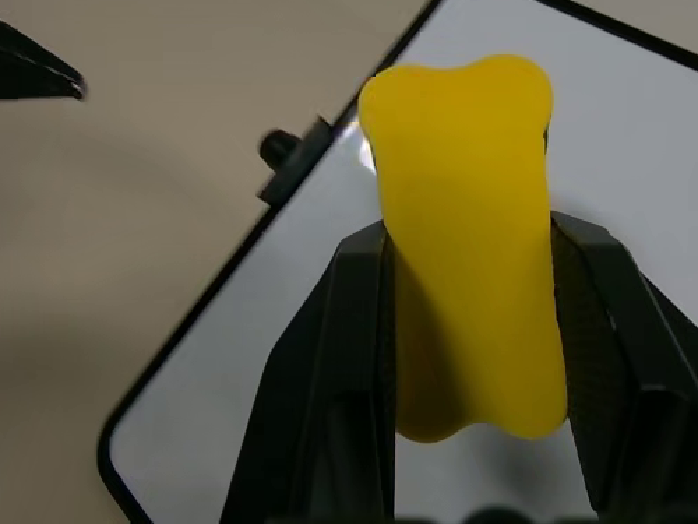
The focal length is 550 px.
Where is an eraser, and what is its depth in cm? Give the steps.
Location: (465, 232)
Endpoints: (454, 67), (471, 424)
Size in pixels = √((471 - 454)² + (424 - 67)²) = 357 px
Physical size ≈ 6.2 cm
Distance from the camera = focal length · physical size / size in pixels = 550 · 6.2 / 357 = 9.6 cm
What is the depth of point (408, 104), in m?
0.10
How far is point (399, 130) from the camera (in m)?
0.10
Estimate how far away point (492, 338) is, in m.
0.09
